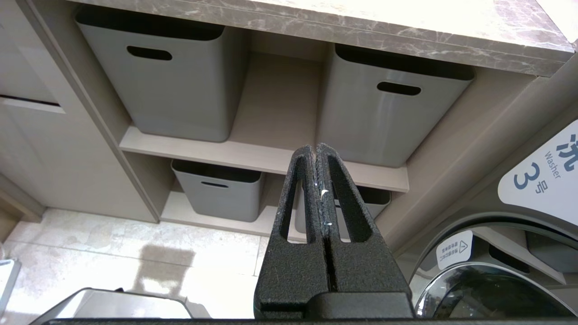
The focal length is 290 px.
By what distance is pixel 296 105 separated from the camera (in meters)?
0.855

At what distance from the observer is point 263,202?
110.7cm

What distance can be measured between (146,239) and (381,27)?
1.014m

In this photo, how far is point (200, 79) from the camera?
0.558 metres

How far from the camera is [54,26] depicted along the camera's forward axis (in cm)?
47.0

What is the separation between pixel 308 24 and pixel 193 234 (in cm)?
90.2

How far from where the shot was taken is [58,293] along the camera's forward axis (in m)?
0.897

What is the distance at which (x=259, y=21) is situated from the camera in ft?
1.166

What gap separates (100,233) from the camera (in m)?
1.016

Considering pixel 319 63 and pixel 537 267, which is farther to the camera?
pixel 319 63

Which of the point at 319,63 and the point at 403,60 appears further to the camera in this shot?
the point at 319,63

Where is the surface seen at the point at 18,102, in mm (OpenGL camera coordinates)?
(-562, 127, -597)

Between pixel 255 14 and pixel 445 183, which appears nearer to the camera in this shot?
pixel 255 14

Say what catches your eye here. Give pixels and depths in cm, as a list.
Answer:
- washer [533,217]: 36.2 cm

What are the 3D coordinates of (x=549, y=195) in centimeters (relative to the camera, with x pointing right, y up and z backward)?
(30.8, -3.8, -34.1)

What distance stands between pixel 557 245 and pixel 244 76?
30.34 inches

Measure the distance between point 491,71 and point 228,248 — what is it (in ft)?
2.991

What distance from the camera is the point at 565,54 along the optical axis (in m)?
0.344
